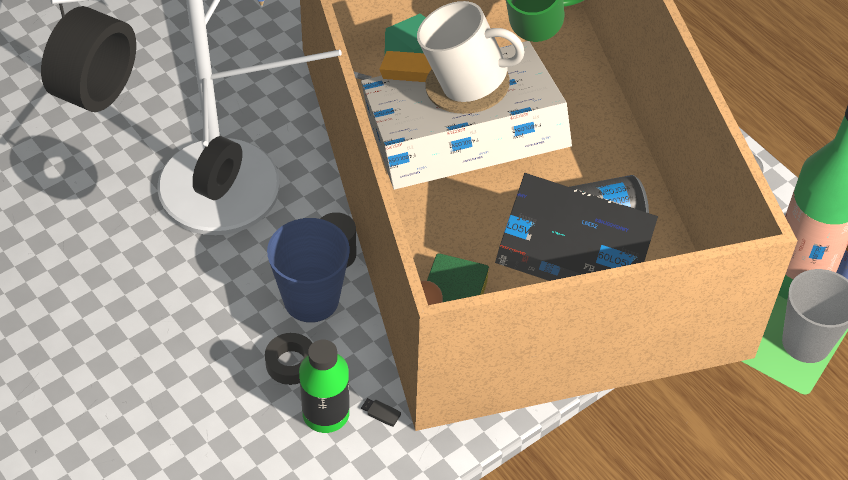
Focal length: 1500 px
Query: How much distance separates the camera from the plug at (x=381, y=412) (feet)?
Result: approximately 5.4 ft
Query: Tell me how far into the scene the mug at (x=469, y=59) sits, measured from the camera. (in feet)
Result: approximately 5.5 ft
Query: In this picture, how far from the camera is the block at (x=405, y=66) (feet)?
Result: approximately 5.9 ft
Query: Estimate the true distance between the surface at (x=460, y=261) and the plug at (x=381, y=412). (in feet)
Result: approximately 0.7 ft
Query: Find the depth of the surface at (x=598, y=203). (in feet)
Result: approximately 5.5 ft
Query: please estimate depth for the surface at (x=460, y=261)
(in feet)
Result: approximately 5.7 ft
